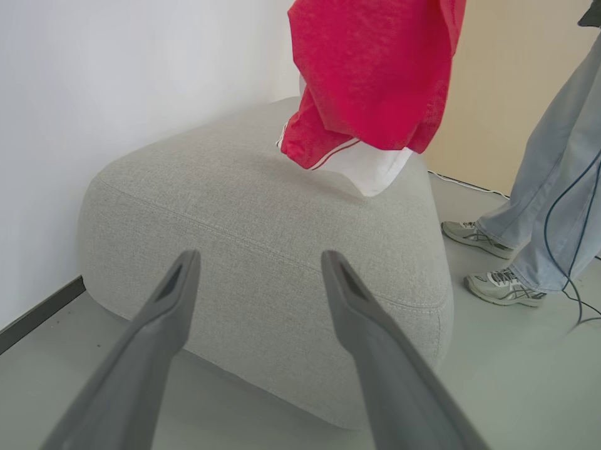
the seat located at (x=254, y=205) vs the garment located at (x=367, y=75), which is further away The seat.
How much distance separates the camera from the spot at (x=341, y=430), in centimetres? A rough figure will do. Roughly 53 centimetres.
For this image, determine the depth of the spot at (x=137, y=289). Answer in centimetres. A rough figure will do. Roughly 41 centimetres.
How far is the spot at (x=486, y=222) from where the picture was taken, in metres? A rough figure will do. Roughly 1.11 metres.
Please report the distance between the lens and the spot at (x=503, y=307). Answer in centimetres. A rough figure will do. Roughly 94 centimetres.
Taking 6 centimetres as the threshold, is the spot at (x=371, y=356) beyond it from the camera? Yep.
